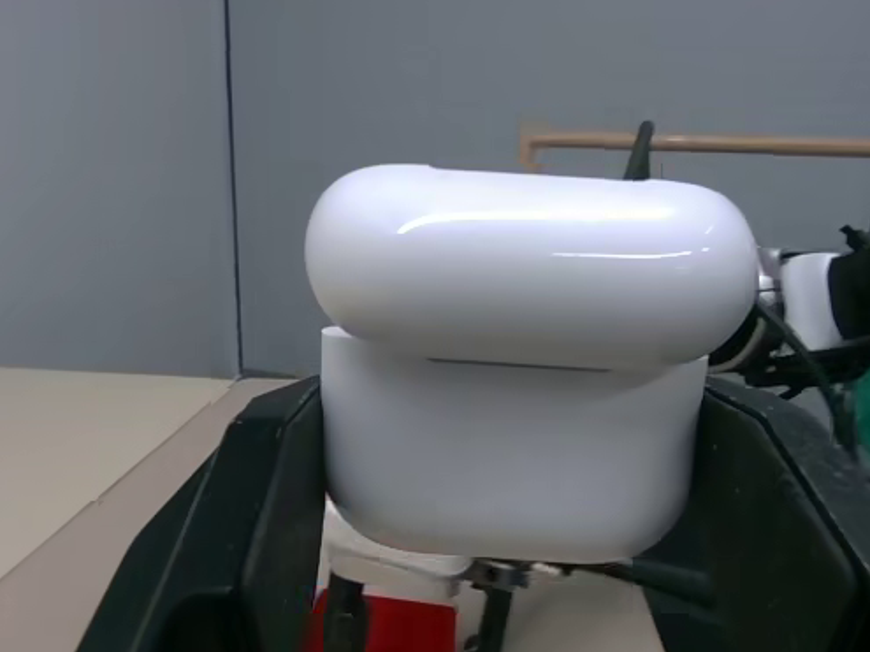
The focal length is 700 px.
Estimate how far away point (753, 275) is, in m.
0.075
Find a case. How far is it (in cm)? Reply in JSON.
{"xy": [515, 399], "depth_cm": 8.3}
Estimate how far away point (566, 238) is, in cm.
7.2
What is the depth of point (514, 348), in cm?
7.6
